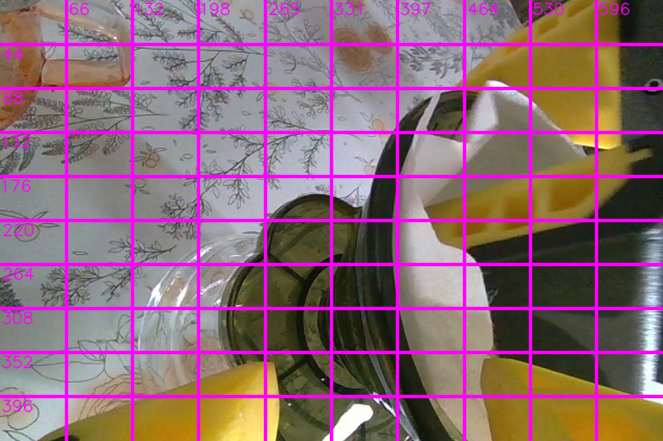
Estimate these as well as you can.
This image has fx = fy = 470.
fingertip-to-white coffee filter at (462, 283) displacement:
1.5 centimetres right / 2.2 centimetres up / 0.3 centimetres forward.
